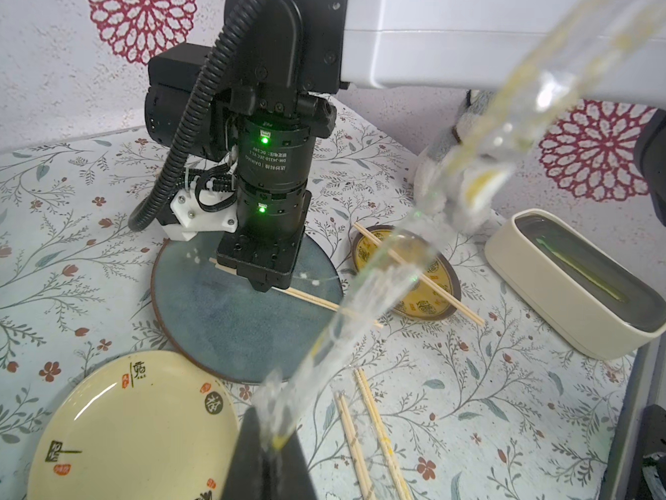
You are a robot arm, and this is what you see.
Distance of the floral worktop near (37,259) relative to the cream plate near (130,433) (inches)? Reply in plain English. distance from the cream plate near (130,433) to the floral worktop near (37,259) is roughly 8.0 inches
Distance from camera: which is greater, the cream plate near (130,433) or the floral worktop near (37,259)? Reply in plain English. Checking the cream plate near (130,433) against the floral worktop near (37,259), the farther from the camera turns out to be the floral worktop.
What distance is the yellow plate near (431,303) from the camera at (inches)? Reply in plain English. The estimated depth of the yellow plate near (431,303) from the camera is 18.5 inches.
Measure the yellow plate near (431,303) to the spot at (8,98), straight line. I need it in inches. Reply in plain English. From the yellow plate near (431,303) to the spot at (8,98) it is 24.4 inches.
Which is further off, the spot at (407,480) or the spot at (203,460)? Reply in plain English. For the spot at (407,480) versus the spot at (203,460), the deeper object is the spot at (407,480).
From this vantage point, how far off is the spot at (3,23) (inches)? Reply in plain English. The depth at the spot at (3,23) is 12.9 inches.
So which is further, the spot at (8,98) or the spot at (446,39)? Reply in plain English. In terms of distance to the camera, between the spot at (8,98) and the spot at (446,39) the larger belongs to the spot at (8,98).
